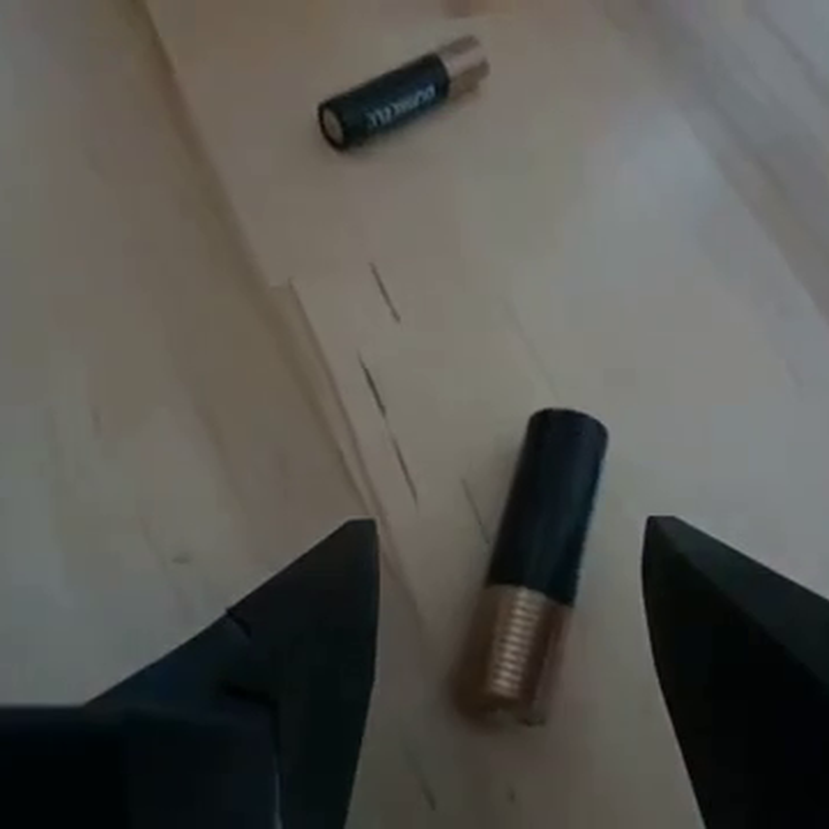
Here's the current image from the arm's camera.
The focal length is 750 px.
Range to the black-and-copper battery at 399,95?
0.163 m.
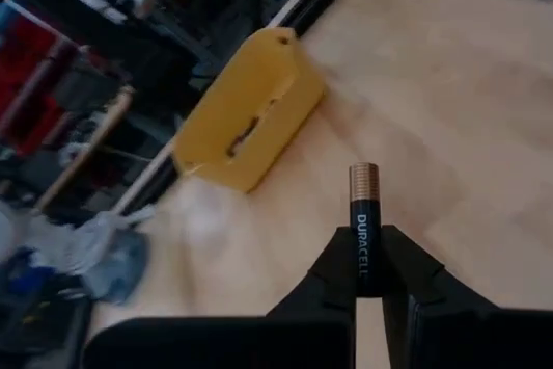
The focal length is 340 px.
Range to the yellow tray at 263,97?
0.501 m.
